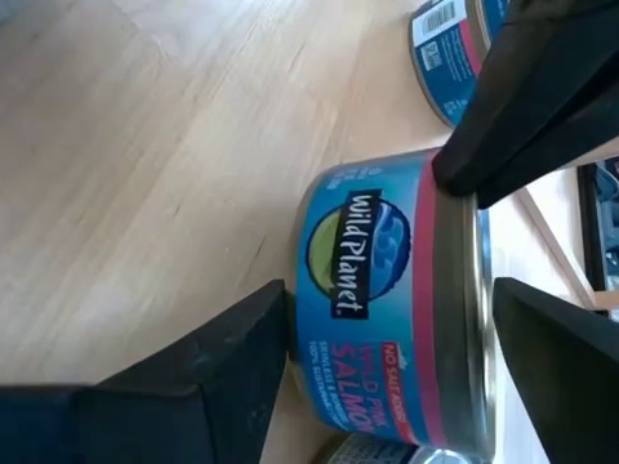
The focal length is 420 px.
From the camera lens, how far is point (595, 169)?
0.534 meters

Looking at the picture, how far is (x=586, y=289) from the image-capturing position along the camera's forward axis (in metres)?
0.417

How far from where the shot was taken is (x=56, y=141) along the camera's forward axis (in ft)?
0.293

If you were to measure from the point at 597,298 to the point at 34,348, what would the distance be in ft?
1.695

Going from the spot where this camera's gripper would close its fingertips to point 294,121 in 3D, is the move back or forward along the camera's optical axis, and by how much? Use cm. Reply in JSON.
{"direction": "forward", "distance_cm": 3.5}

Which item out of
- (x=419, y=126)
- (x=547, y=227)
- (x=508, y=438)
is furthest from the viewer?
(x=547, y=227)

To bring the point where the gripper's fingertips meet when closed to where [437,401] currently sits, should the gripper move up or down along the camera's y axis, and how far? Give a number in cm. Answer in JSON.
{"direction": "down", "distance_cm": 1.8}

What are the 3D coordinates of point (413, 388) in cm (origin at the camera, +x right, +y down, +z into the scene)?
(2.2, 3.3, 8.8)

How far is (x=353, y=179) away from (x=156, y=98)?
0.174 feet

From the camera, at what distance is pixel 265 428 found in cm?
8.8

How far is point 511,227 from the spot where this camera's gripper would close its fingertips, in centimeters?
22.8

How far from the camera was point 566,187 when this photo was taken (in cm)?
47.3

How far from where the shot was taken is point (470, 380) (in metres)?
0.083

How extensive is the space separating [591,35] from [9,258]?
10.8 centimetres

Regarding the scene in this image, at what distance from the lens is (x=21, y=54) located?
0.286ft

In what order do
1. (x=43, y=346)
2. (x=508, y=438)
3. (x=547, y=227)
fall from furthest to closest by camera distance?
(x=547, y=227), (x=508, y=438), (x=43, y=346)

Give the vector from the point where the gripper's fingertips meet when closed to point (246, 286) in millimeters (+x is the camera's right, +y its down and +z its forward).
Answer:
(-37, -3, 10)

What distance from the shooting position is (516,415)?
9.78 inches

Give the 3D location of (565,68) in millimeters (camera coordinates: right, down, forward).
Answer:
(44, -28, 68)

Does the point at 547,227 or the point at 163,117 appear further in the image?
the point at 547,227

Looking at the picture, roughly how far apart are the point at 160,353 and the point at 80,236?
0.036 m

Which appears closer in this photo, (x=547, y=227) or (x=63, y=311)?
(x=63, y=311)

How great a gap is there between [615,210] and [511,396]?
3.240m

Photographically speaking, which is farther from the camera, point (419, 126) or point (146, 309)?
point (419, 126)

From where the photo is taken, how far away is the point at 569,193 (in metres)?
0.473

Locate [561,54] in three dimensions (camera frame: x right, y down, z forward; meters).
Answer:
(0.043, -0.030, 0.067)
